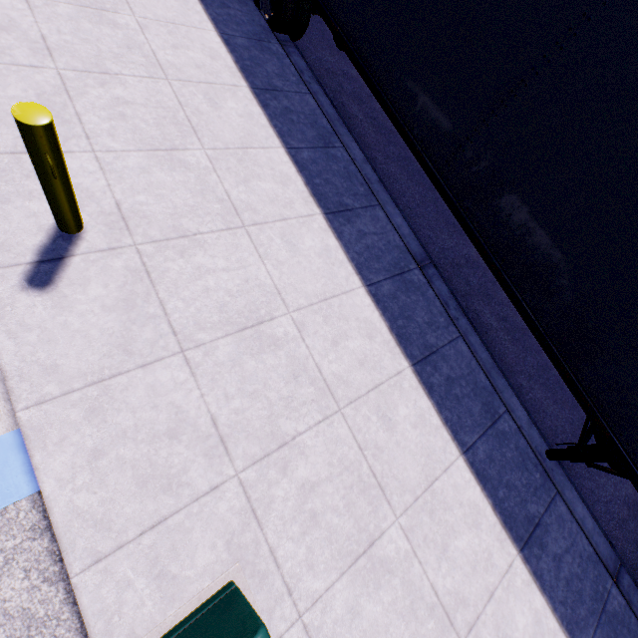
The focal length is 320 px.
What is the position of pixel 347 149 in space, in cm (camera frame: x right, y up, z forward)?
(49, 296, 555)

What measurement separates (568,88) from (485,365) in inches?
135

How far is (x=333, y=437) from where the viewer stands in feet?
11.2

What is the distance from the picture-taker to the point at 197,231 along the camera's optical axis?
3.69 m

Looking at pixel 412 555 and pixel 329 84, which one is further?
pixel 329 84

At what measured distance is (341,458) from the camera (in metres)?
3.36

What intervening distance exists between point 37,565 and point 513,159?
18.8 feet

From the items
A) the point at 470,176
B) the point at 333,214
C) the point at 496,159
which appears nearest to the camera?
the point at 496,159

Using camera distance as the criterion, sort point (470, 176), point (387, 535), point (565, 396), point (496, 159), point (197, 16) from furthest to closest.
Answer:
point (565, 396) > point (197, 16) > point (470, 176) > point (496, 159) > point (387, 535)

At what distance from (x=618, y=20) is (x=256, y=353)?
4.44 m

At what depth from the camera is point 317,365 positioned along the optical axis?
12.0ft

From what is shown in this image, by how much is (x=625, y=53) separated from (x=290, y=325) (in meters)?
3.96

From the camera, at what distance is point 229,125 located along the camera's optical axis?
4.60m

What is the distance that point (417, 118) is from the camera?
440 centimetres

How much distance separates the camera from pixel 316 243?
4.40m

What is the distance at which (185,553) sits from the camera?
2.52m

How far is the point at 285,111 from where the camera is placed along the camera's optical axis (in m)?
5.28

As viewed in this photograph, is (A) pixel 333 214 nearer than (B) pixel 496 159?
No

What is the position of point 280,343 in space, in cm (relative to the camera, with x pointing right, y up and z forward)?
(-43, -27, 358)

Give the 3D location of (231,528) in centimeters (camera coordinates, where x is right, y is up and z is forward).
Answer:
(-74, -178, 271)

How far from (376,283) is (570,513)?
418 centimetres

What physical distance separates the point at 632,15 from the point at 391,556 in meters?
5.31

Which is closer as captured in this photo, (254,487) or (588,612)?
(254,487)
